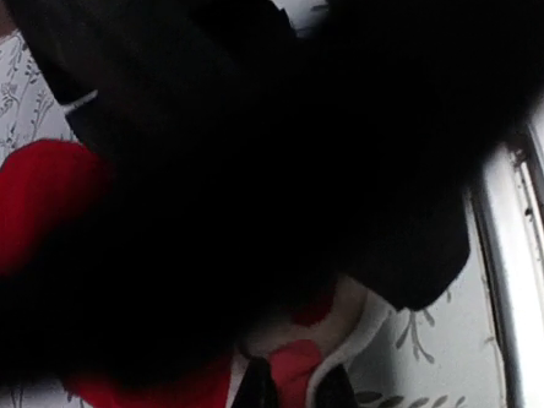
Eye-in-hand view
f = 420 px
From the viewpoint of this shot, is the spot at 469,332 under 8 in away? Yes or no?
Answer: Yes
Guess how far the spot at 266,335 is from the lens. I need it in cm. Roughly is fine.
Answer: Around 9 cm
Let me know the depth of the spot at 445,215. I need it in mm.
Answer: Around 62 mm
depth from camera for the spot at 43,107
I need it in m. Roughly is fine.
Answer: Around 0.20 m
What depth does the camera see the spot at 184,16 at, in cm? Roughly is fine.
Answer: Around 4 cm
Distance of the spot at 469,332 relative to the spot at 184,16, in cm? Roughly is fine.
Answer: Around 9 cm
